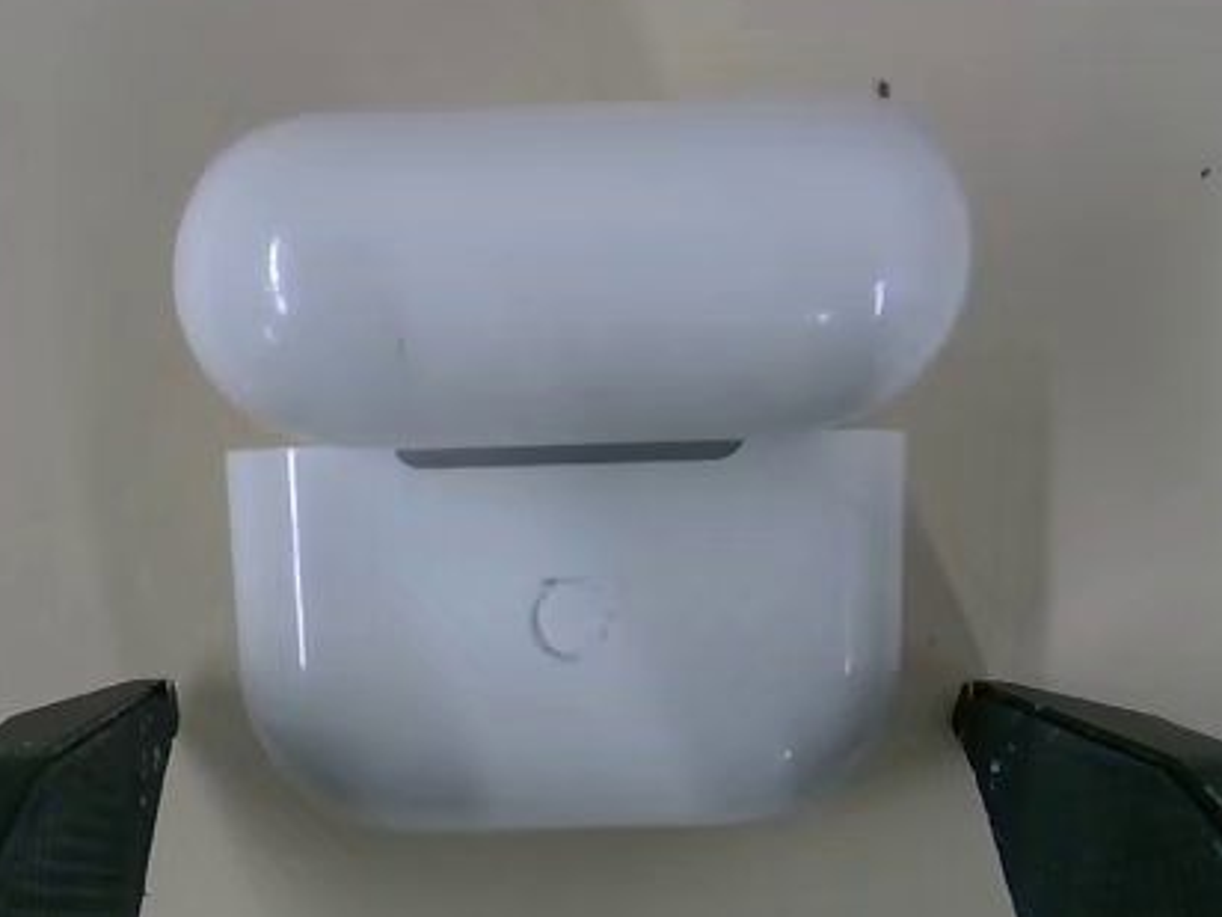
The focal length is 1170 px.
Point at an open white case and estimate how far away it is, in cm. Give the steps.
Position in the image: (567, 473)
Endpoints: (568, 109), (588, 824)
Apparent size = sqrt((588 - 568)**2 + (824 - 109)**2) = 715 px
True size ~ 5.3 cm
Depth = focal length * true size / apparent size = 1170 * 5.3 / 715 = 8.7 cm
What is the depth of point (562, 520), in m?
0.09
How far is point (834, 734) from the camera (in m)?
0.09
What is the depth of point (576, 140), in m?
0.07
